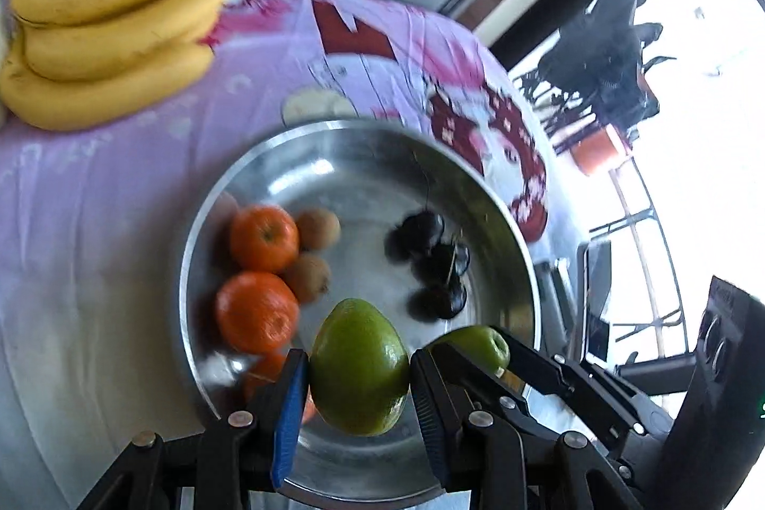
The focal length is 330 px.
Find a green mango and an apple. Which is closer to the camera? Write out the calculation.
Green mango: at (359, 367), depth ≈ 10.9 cm
Apple: at (480, 348), depth ≈ 15.1 cm
Comparison: 10.9 < 15.1
Closer: green mango
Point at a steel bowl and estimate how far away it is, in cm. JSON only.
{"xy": [359, 139], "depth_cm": 19.9}
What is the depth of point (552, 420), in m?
0.232
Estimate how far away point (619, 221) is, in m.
0.760
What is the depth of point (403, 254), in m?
0.219
